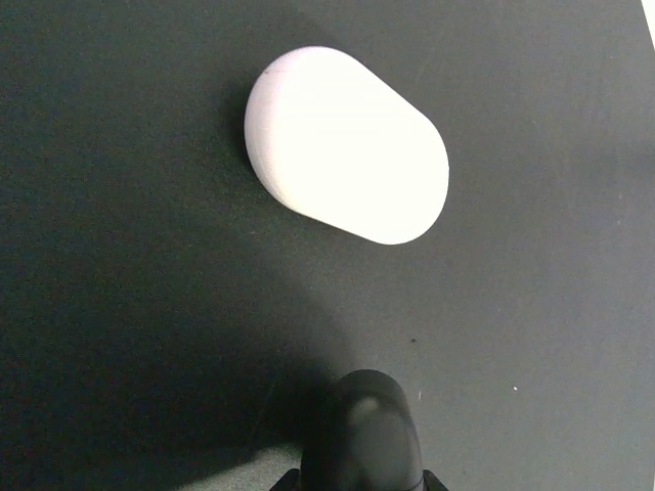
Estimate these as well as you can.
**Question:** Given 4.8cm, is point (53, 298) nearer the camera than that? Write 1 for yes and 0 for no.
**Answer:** 0

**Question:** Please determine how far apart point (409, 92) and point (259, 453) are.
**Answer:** 12.1cm

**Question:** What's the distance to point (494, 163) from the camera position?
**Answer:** 19.8cm

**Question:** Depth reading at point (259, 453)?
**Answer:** 11.6cm

